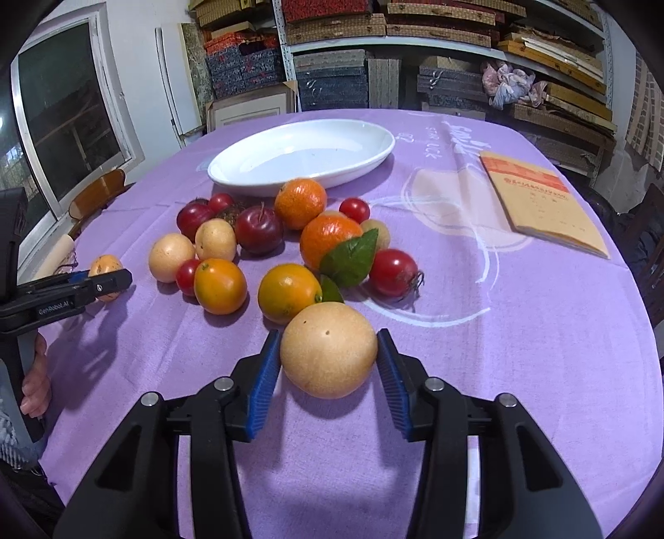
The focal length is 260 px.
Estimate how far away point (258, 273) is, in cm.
19.9
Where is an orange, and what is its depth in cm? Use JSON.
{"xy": [301, 201], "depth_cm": 20.2}
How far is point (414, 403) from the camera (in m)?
0.07
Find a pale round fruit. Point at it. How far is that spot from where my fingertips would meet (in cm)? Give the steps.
Where the fingertips would meet: at (330, 342), depth ~ 12.9 cm
Pale round fruit: at (328, 343), depth ~ 10.1 cm
Ahead = object depth - fingertip depth = 10.1 - 12.9 = -2.8 cm
Right of the fingertips ~ -0.1 cm
Down from the fingertips ~ -0.8 cm
Straight-line distance = sqrt(ahead**2 + right**2 + down**2) = sqrt((-2.8)**2 + (-0.1)**2 + (-0.8)**2) = 2.9 cm
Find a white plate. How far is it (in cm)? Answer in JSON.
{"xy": [333, 152], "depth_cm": 34.8}
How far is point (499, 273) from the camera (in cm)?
16.9
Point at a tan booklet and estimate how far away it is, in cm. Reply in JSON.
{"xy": [540, 208], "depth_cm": 21.0}
